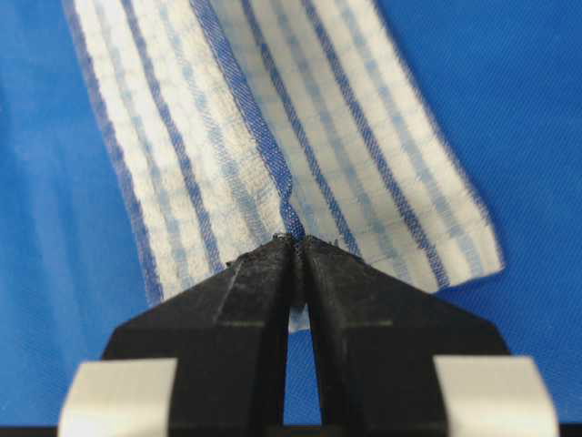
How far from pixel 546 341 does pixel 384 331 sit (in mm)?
160

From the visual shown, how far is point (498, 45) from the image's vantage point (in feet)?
0.822

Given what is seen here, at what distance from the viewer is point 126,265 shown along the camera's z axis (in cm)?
24.8

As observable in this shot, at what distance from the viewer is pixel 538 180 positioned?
23.4 centimetres

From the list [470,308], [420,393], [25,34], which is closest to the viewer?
[420,393]

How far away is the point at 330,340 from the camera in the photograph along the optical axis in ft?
0.341

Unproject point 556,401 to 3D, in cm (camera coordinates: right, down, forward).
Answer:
(9.7, 6.3, 21.3)

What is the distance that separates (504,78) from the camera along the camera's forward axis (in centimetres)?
24.6

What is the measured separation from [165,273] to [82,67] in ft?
0.355

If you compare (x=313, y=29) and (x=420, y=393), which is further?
(x=313, y=29)

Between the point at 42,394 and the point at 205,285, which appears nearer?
the point at 205,285

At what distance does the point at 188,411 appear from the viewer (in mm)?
77

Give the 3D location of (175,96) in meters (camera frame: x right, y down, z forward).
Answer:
(-0.048, -0.056, 0.257)

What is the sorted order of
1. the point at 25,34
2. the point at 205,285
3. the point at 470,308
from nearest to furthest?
the point at 205,285 < the point at 470,308 < the point at 25,34

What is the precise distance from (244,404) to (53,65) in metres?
0.247

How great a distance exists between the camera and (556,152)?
0.772 ft

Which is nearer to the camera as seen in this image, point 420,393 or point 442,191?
point 420,393

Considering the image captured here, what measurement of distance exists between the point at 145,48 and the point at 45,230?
9.3cm

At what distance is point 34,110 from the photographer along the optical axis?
0.894ft

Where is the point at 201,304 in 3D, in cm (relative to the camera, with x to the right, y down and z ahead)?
(-1.4, 1.3, 9.7)

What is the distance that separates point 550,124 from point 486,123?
25mm

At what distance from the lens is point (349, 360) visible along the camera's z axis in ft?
0.271

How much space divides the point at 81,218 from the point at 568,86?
212 mm
